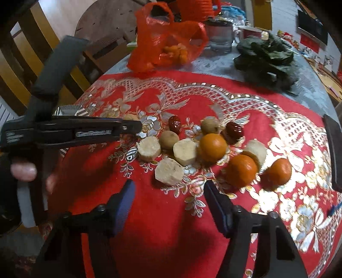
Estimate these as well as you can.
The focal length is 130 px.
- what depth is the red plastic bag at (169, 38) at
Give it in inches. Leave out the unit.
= 12.6
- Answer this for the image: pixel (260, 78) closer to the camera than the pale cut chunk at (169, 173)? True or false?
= False.
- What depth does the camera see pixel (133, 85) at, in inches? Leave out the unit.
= 11.6
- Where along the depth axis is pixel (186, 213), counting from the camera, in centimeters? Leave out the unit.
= 13.5
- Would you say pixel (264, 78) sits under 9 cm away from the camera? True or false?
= False.
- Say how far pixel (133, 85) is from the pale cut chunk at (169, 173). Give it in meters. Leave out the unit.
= 0.254
